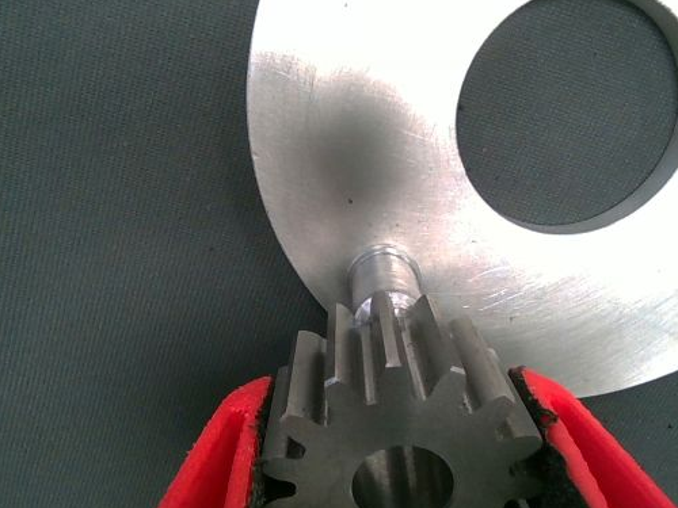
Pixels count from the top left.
viewer distance to the round silver carrier plate at pixel (370, 106):
10.5 cm.
deeper of the spot at (247, 435) and the spot at (411, 134):
The spot at (411, 134).
which nearer the spot at (130, 361) or the spot at (311, 26):
The spot at (311, 26).
distance camera to the spot at (118, 107):
11.3 cm.
the spot at (547, 42) depth value:
10.6 cm.
depth to the spot at (133, 191):
11.9 cm.
